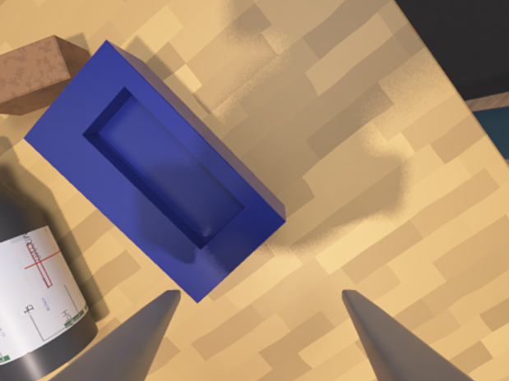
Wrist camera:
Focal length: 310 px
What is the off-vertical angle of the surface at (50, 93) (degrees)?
0 deg

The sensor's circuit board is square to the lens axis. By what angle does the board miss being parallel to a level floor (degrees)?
10 deg

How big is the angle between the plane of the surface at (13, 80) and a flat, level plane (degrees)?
0 deg

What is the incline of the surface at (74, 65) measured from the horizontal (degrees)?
90 deg

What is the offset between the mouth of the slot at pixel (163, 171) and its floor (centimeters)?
1.2 cm

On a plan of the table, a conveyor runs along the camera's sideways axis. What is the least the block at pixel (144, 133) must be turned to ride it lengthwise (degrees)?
45 deg

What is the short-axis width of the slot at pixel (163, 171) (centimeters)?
3.1 cm

